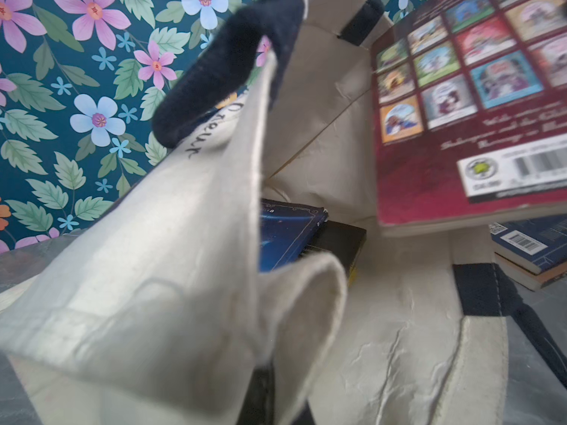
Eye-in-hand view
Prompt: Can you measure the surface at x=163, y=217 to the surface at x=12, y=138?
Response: 55.1 cm.

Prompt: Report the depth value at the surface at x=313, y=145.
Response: 28.5 cm.

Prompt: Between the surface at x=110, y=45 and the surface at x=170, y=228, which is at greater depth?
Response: The surface at x=110, y=45.

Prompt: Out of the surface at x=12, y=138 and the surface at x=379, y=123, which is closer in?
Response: The surface at x=379, y=123.

